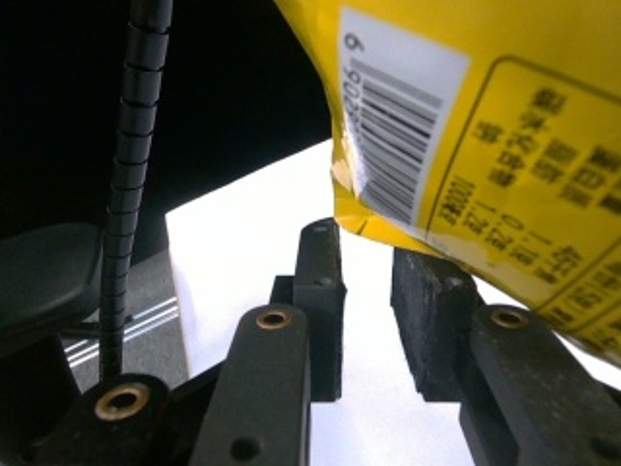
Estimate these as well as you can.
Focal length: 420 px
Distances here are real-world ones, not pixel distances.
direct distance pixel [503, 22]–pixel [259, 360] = 6.0 cm
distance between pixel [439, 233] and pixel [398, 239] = 1.6 cm
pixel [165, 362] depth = 114.9 cm
